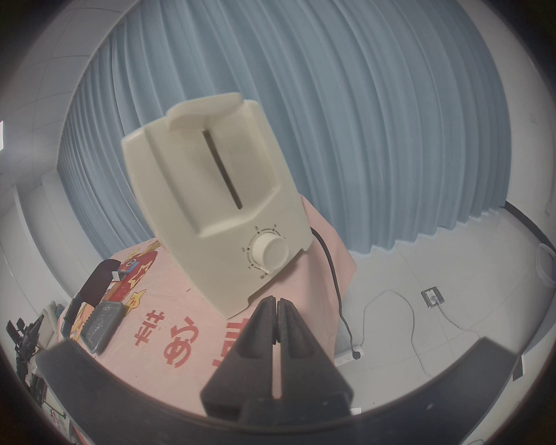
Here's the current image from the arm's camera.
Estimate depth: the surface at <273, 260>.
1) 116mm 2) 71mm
1

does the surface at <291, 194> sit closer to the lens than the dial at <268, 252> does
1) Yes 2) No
2

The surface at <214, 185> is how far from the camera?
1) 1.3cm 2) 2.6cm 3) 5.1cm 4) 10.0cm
4

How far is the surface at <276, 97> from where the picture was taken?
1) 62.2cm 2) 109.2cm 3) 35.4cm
1

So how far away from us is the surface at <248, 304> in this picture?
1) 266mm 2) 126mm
2

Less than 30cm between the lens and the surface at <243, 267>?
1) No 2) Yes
2

